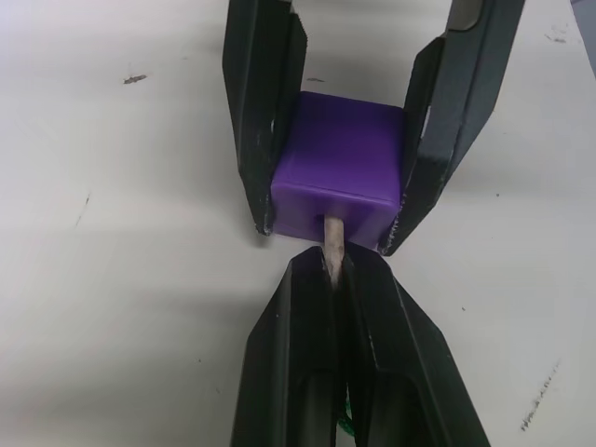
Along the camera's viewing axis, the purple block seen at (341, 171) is 0.082 m out.
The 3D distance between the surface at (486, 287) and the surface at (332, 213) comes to 0.048 m.
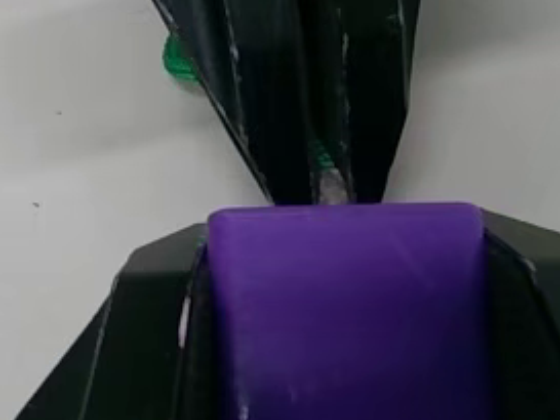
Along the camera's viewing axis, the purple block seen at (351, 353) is 0.079 m out.
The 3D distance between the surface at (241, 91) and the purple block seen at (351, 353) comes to 0.031 m.
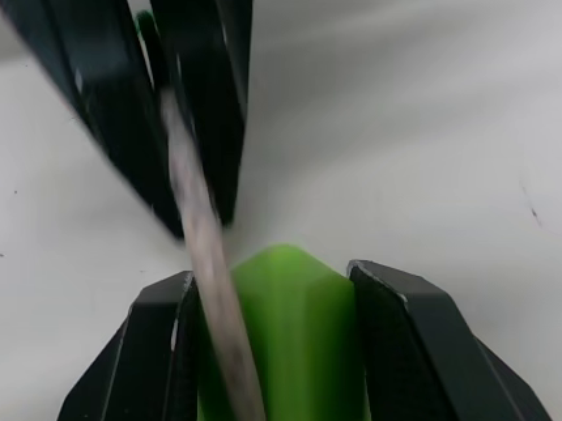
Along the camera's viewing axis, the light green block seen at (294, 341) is 0.077 m out.
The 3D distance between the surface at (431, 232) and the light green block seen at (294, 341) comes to 0.046 m.
